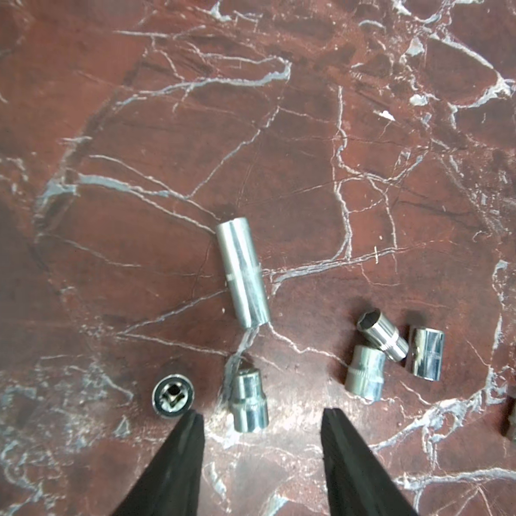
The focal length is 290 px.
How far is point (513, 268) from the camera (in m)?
0.20
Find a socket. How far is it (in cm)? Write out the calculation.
Position in the image: (426, 353)
Edge pixels: (411, 352), (442, 355)
Apparent size = √((442 - 411)² + (355 - 352)²) = 31 px
Real size ≈ 1.6 cm
Distance from the camera = focal length × real size / apparent size = 290 × 1.6 / 31 = 15.0 cm
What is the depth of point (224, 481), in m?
0.14
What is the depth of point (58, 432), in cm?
12.5
